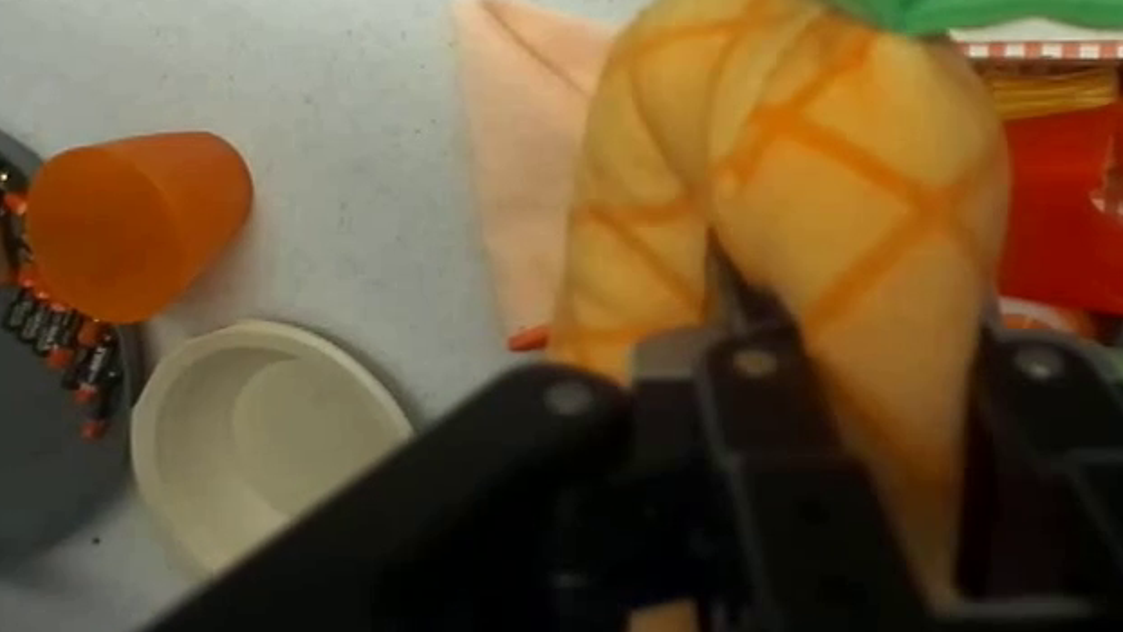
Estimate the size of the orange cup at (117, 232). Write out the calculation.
Actual size ≈ 9.7 cm
Opposite edges: (28, 250), (250, 206)
Apparent size = √((250 − 28)² + (250 − 206)²) = 226 px
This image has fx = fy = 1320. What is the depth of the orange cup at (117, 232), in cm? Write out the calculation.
Distance from the camera = focal length × actual size ÷ apparent size = 1320 × 9.7 ÷ 226 = 56.7 cm
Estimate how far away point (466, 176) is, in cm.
59.3
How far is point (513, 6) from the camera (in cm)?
56.0
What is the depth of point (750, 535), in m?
0.094
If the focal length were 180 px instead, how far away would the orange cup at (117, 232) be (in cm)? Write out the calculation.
Distance from the camera = focal length × actual size ÷ apparent size = 180 × 9.7 ÷ 226 = 7.7 cm
